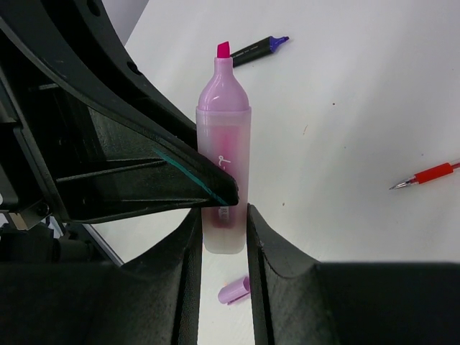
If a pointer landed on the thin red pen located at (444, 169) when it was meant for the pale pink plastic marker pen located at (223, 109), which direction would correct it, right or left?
left
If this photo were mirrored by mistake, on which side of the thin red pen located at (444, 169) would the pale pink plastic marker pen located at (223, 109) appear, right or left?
right
